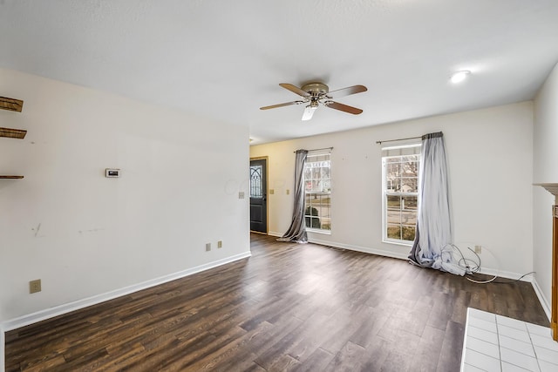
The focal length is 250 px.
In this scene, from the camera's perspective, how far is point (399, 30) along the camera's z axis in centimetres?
178

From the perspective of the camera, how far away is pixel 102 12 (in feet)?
5.24

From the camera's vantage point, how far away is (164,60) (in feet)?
7.27

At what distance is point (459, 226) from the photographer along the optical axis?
12.6 ft

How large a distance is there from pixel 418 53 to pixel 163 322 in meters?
3.38

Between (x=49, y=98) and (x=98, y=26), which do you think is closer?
(x=98, y=26)

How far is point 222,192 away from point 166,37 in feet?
8.78

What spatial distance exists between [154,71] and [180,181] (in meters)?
1.66

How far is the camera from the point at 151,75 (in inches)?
98.7

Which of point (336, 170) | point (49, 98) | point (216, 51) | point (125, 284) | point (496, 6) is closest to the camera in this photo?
point (496, 6)

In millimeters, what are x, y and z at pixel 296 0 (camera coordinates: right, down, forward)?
(108, -1121, 1498)

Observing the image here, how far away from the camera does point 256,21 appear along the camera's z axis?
169 cm

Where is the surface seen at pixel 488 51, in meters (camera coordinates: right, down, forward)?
(1.76, -1.13, 2.08)

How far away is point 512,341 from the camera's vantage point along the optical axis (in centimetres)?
213

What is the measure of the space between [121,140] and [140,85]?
29.7 inches

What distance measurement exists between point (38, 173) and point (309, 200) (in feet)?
15.5

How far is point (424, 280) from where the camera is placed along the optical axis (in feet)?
11.4

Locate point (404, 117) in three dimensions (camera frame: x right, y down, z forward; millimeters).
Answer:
(2045, -1126, 4059)

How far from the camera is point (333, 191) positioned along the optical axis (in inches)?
211

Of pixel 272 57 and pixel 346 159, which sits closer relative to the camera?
pixel 272 57

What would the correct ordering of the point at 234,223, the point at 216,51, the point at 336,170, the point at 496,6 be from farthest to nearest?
the point at 336,170
the point at 234,223
the point at 216,51
the point at 496,6

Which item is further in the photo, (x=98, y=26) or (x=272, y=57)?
(x=272, y=57)

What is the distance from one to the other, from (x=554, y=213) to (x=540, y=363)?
1214mm
